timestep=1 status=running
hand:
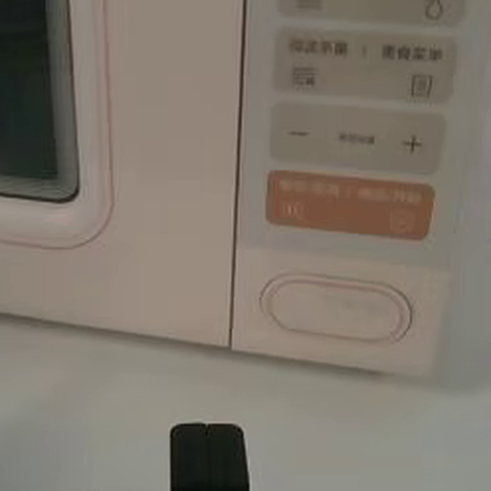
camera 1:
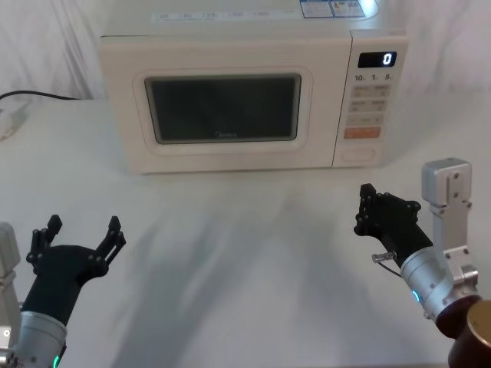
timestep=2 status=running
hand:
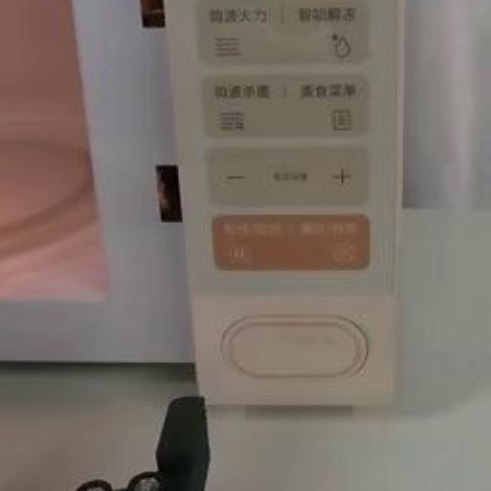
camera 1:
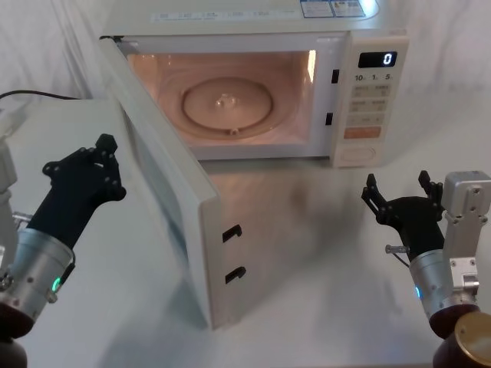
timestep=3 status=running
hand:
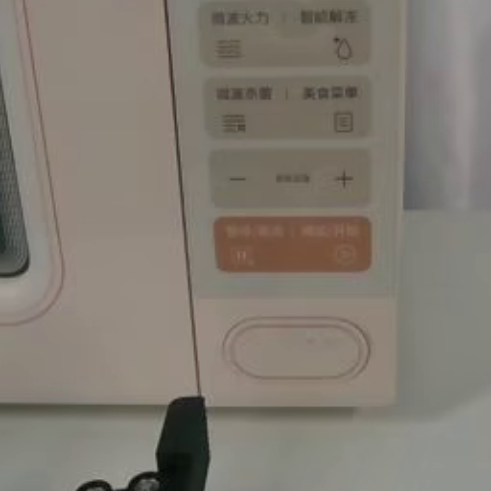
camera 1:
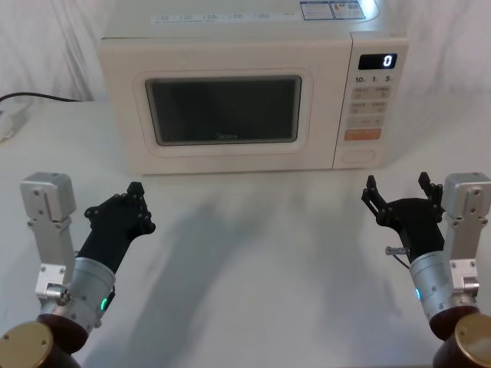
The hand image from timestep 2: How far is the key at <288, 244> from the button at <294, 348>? 45 millimeters
